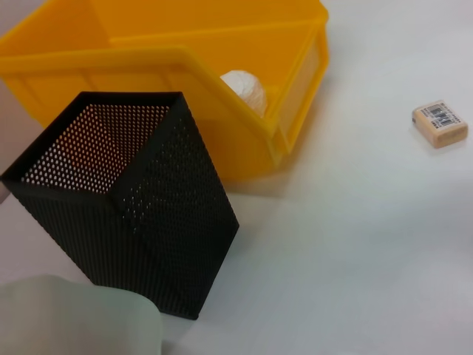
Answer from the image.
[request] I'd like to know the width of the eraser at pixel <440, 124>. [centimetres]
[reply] Maybe 3.4 cm.
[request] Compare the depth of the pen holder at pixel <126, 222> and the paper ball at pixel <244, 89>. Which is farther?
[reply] The paper ball is further.
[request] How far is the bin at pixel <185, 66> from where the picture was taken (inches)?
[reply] About 9.9 in from the camera.
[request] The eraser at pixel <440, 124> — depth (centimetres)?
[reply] I'd say 29.6 cm.
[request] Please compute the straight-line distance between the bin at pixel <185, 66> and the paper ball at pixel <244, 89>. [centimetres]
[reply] Looks like 9.2 cm.
